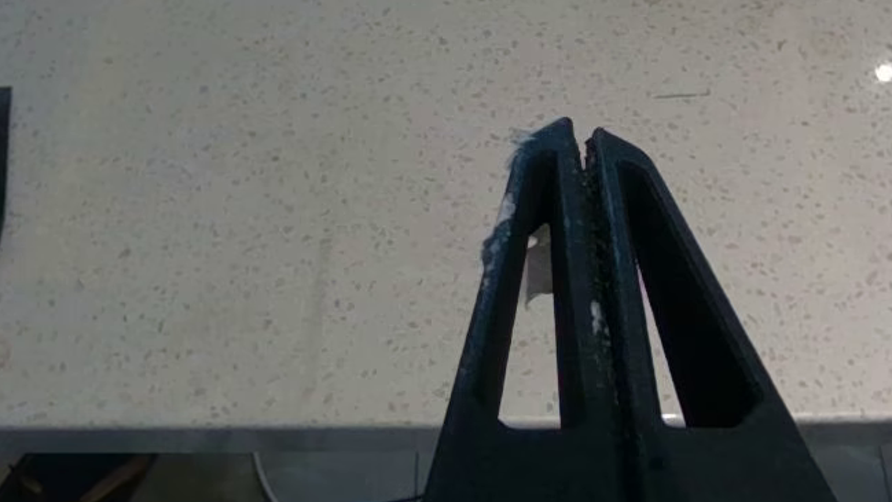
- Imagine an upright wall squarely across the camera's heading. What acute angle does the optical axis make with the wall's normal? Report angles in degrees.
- 63°
